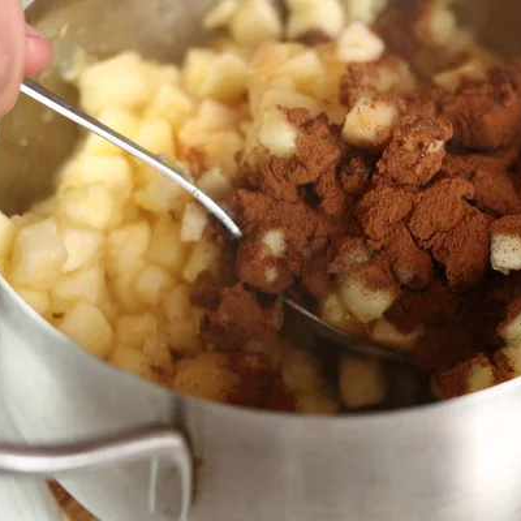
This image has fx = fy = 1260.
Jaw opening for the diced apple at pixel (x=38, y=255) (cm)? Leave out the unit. 1.3
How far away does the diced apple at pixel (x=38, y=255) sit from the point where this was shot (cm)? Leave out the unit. 31.5
